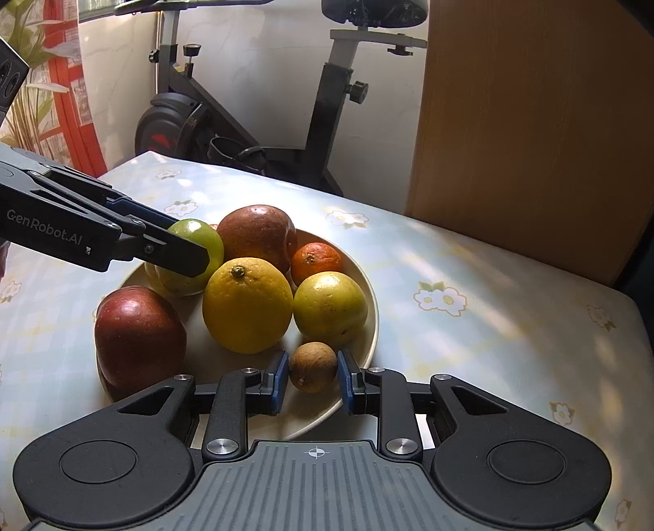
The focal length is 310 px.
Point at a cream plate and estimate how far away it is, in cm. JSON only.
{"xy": [207, 360], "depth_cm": 19.0}
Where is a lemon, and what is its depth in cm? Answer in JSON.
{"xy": [248, 297], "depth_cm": 15.4}
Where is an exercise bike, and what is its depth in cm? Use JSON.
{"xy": [184, 124], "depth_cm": 76.6}
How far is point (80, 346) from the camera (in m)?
0.20
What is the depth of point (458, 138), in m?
0.27
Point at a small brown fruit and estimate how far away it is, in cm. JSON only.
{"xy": [312, 367], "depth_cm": 13.9}
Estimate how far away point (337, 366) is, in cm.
14.1
